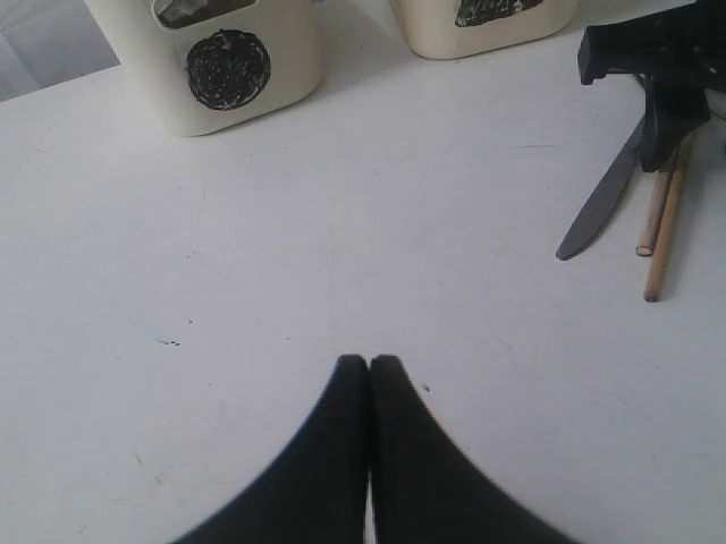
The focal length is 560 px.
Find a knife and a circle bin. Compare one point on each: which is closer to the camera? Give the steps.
Knife: pixel (601, 198), depth ≈ 33.7 cm
Circle bin: pixel (227, 57), depth ≈ 44.0 cm
Depths: 33.7 < 44.0
Closer: knife
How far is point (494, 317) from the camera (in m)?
0.29
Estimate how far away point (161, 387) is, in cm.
29.8
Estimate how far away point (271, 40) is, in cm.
44.5
